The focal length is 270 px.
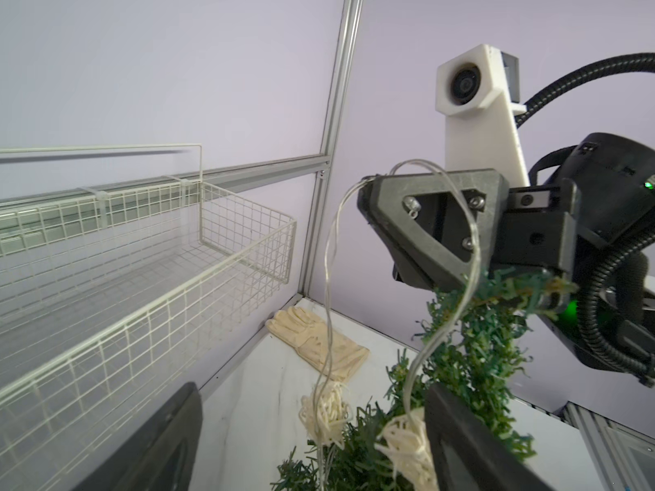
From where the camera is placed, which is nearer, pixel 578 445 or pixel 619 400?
pixel 578 445

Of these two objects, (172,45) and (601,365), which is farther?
(172,45)

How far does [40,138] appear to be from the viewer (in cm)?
21.4

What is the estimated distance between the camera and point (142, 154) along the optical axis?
29.4 cm

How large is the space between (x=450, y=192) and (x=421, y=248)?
0.044 metres

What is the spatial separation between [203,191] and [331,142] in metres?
0.437

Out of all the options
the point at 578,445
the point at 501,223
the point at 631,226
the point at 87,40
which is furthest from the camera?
the point at 578,445

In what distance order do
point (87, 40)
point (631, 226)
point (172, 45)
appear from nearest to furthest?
1. point (631, 226)
2. point (87, 40)
3. point (172, 45)

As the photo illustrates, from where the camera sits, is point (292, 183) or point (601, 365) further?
point (292, 183)

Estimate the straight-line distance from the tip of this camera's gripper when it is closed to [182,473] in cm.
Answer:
4.5

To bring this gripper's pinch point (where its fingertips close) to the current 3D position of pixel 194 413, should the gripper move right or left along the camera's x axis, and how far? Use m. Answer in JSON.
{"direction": "left", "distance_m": 0.039}

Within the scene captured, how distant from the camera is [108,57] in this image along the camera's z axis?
238 millimetres

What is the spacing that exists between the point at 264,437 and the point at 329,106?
26.42 inches

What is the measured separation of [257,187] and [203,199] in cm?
14.7

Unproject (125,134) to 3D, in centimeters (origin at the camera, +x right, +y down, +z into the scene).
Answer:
(-20.6, -10.5, 27.1)

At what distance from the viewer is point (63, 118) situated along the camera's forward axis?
0.223 meters

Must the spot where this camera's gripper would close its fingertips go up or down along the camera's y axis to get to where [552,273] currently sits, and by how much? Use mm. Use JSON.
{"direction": "up", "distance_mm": 37}

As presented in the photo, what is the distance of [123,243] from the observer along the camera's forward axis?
12.08 inches

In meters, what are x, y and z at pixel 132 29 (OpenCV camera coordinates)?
(-0.182, -0.189, 0.247)

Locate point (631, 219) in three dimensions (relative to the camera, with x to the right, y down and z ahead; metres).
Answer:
(0.192, -0.015, 0.181)

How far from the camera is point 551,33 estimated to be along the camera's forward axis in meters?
0.503

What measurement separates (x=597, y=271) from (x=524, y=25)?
536 mm

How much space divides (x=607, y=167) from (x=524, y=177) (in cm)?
6.8

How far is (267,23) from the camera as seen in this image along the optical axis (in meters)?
0.403

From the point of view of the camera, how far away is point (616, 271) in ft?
0.650

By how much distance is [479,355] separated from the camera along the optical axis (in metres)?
0.144

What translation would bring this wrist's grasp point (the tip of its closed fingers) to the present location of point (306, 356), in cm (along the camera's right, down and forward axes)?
(-4.7, 19.3, 54.8)
